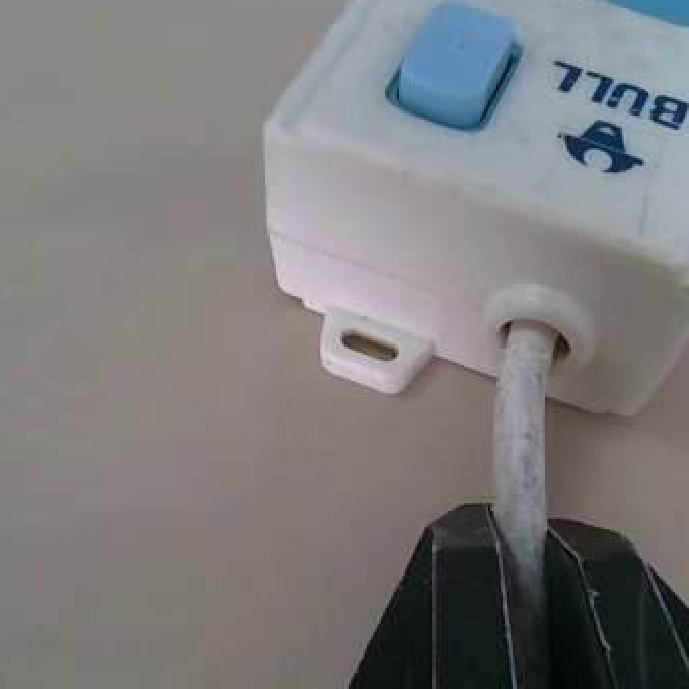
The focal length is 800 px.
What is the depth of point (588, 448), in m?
0.123
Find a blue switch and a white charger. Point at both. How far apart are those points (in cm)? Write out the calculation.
Blue switch: pixel (461, 55), depth ≈ 9.9 cm
White charger: pixel (501, 148), depth ≈ 9.7 cm
Gap in the image plane ≈ 1.3 cm
Depth gap = 9.9 - 9.7 = 0.2 cm
Straight-line distance = √(gap in the image plane² + depth gap²) = √(1.3² + 0.2²) = 1.3 cm
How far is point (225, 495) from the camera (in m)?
0.110
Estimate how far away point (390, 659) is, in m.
0.066
